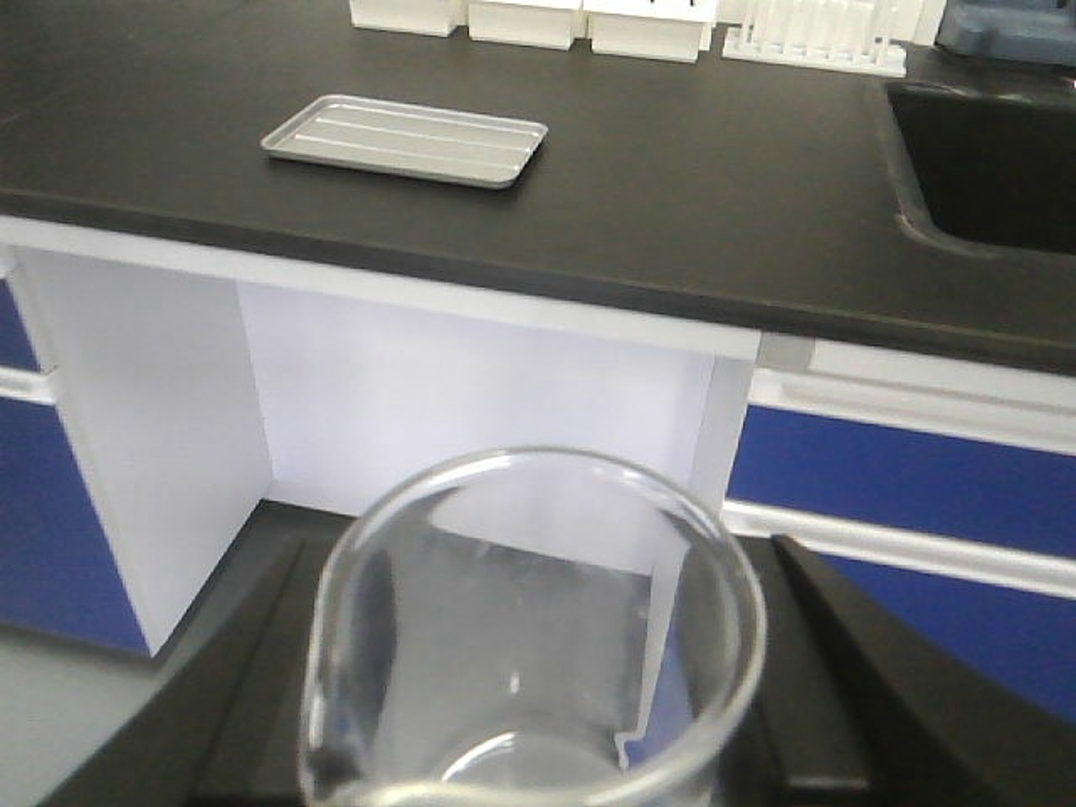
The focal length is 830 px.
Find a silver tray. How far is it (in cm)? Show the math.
Position in the image: (348, 133)
Opposite edges: (286, 122), (529, 157)
Apparent size = √((529 − 286)² + (157 − 122)²) = 246 px
Physical size ≈ 24.0 cm
Distance = focal length × physical size ÷ apparent size = 830 × 24.0 ÷ 246 = 81.0 cm
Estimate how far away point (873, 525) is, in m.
0.719
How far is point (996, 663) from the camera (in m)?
0.780
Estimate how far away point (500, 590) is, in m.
0.127
